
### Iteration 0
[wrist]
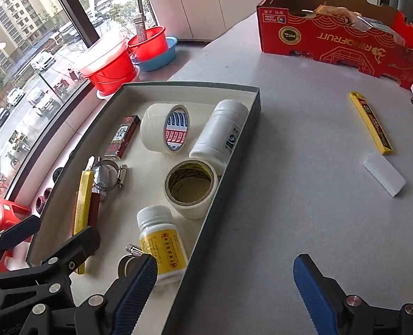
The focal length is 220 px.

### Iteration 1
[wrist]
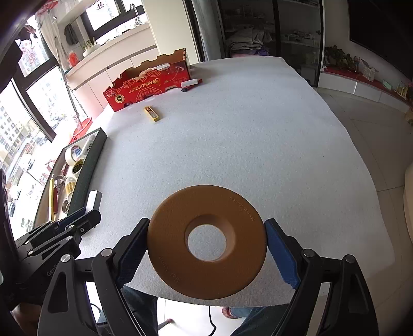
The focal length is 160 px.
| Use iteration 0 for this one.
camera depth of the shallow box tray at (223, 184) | 176 millimeters. |
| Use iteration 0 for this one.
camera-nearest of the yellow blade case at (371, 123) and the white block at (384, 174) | The white block. |
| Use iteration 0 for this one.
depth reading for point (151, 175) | 232 millimeters. |
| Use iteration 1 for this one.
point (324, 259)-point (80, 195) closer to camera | Point (324, 259). |
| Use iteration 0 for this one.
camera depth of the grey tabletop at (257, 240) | 175 millimeters. |
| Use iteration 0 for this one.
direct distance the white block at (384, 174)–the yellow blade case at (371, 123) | 71 millimeters. |
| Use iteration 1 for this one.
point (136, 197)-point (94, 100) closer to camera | Point (136, 197). |
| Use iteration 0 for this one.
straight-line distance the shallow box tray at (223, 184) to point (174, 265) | 75 millimeters. |
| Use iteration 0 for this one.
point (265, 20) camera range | 265 millimeters. |
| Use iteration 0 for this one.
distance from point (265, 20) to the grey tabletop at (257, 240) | 307 millimeters. |
